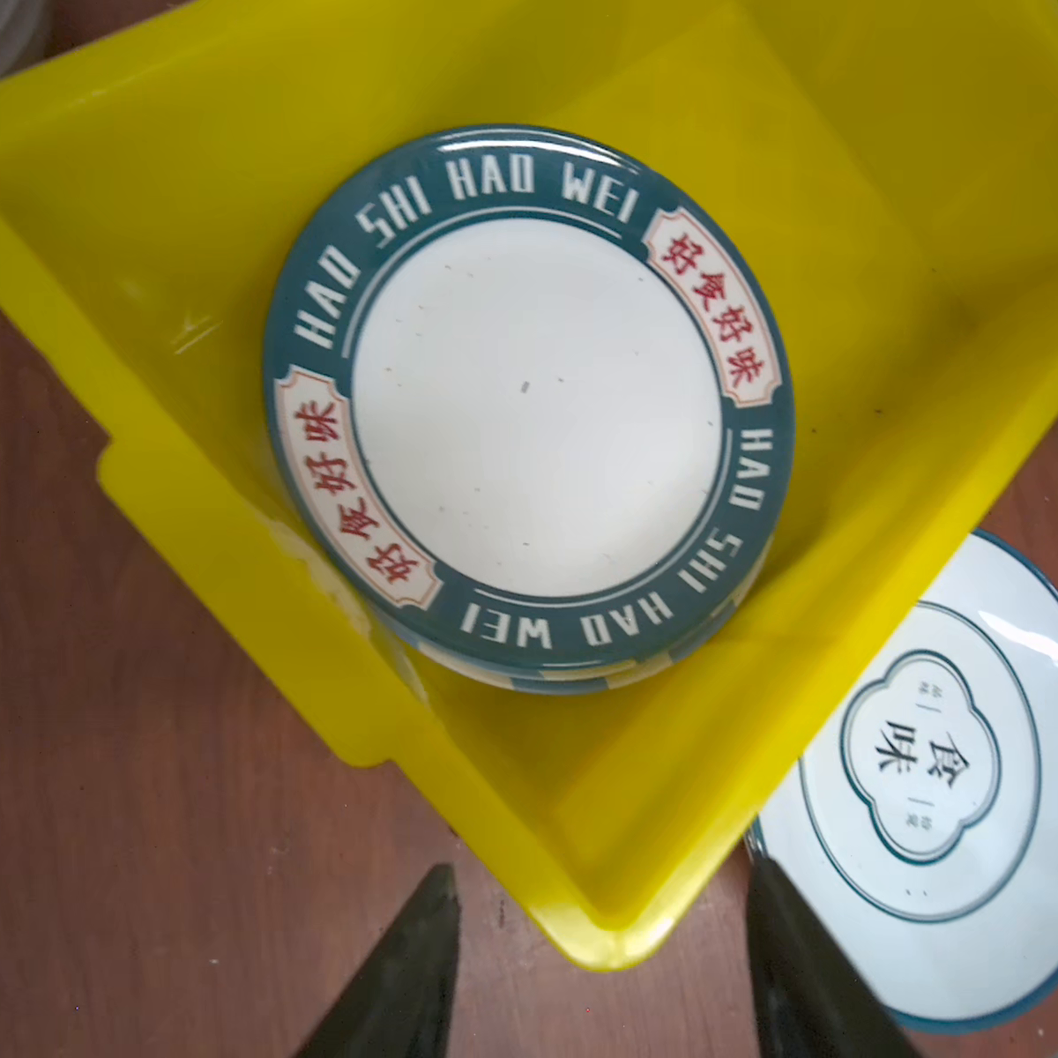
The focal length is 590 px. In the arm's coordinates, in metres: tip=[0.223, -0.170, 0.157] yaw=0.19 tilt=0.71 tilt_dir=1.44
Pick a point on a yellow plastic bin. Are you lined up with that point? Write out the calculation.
Yellow plastic bin: at (948, 200)
Going straight down, the gripper lands at: (541, 813)
Gap right in the picture ≈ 0.225 m
Gap up in the picture ≈ 0.264 m
Picture right, in the arm's axes = (cos(yaw), sin(yaw)) = (cos(0.19), sin(0.19)) = (0.982, 0.189)
Picture up, in the arm's axes = (-sin(yaw), cos(yaw)) = (-0.189, 0.982)
Move = gap right × picture right + gap up × picture up = 0.225 × (0.982, 0.189) + 0.264 × (-0.189, 0.982) = (0.171, 0.302) m
Goal = tip + move = (0.223, -0.170) + (0.171, 0.302) = (0.394, 0.132) m
Length of the move = √(0.171² + 0.302²) = 0.347 m
Lined up (within 0.02 m)? 0.347 ≥ 0.02, so no
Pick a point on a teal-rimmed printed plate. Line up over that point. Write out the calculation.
Teal-rimmed printed plate: at (942, 821)
Going straight down, the gripper lands at: (541, 813)
Gap right in the picture ≈ 0.200 m
Gap up in the picture ≈ -0.029 m
Picture right, in the arm's axes = (cos(yaw), sin(yaw)) = (cos(0.19), sin(0.19)) = (0.982, 0.189)
Picture up, in the arm's axes = (-sin(yaw), cos(yaw)) = (-0.189, 0.982)
Move = gap right × picture right + gap up × picture up = 0.200 × (0.982, 0.189) + (-0.029) × (-0.189, 0.982) = (0.202, 0.009) m
Goal = tip + move = (0.223, -0.170) + (0.202, 0.009) = (0.425, -0.161) m
Length of the move = √(0.202² + 0.009²) = 0.202 m
Lined up before the move (within 0.02 m)? 0.202 ≥ 0.02, so no
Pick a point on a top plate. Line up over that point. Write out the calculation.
Top plate: at (530, 383)
Going straight down, the gripper lands at: (541, 813)
Gap right in the picture ≈ 0.005 m
Gap up in the picture ≈ 0.142 m
Picture right, in the arm's axes = (cos(yaw), sin(yaw)) = (cos(0.19), sin(0.19)) = (0.982, 0.189)
Picture up, in the arm's axes = (-sin(yaw), cos(yaw)) = (-0.189, 0.982)
Move = gap right × picture right + gap up × picture up = 0.005 × (0.982, 0.189) + 0.142 × (-0.189, 0.982) = (-0.022, 0.140) m
Goal = tip + move = (0.223, -0.170) + (-0.022, 0.140) = (0.201, -0.030) m
Length of the move = √((-0.022)² + 0.140²) = 0.142 m
Lined up before the move (within 0.02 m)? 0.142 ≥ 0.02, so no
